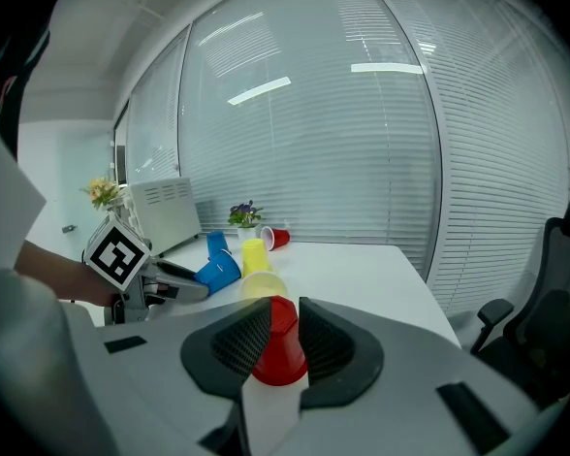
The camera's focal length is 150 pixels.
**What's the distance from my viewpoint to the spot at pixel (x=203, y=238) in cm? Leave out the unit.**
61.3

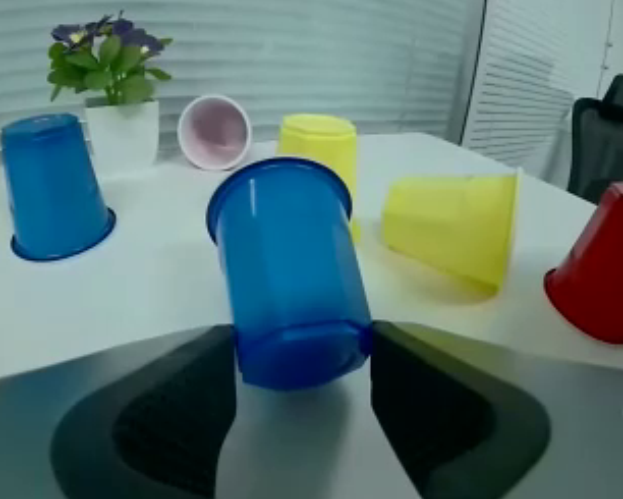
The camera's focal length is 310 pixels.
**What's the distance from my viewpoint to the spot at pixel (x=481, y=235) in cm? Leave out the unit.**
14.7

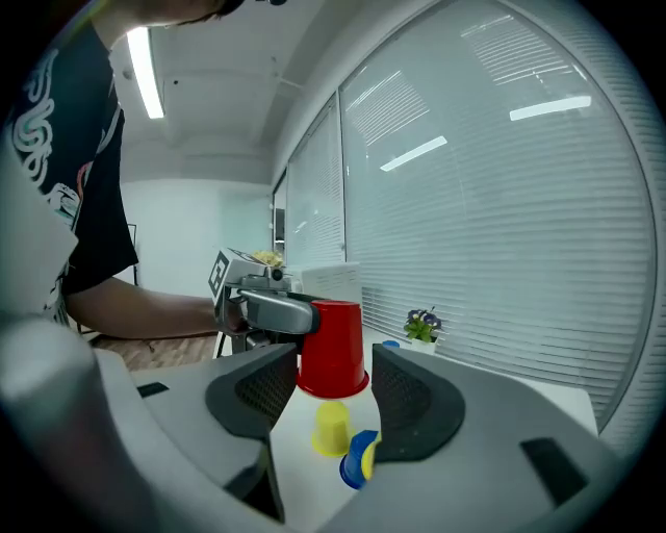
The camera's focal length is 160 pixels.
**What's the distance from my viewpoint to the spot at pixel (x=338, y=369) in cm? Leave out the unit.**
10.8

